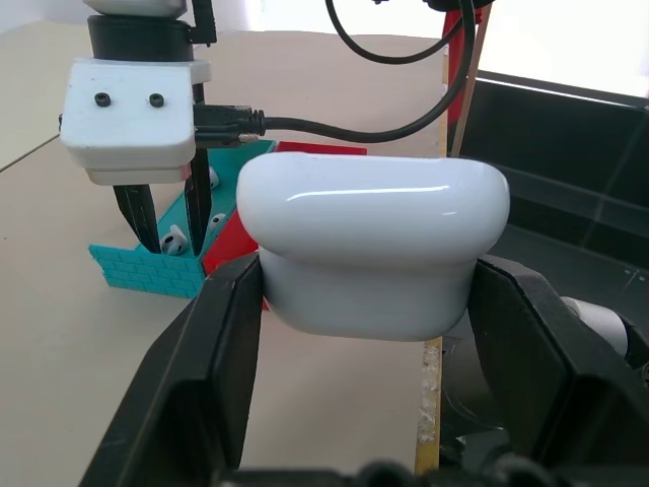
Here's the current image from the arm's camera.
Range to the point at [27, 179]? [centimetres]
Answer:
34.7
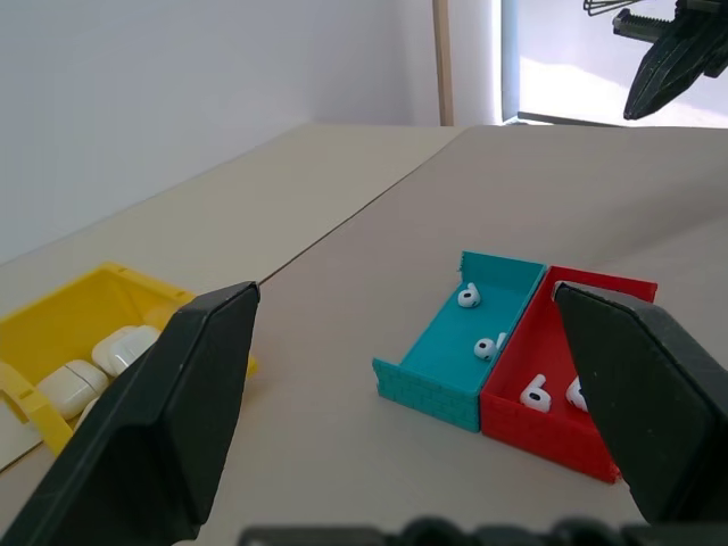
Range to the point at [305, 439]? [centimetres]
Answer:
28.0
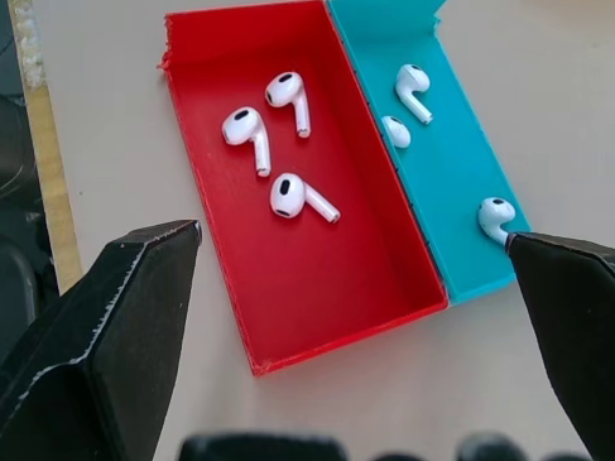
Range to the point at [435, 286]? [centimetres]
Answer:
19.5
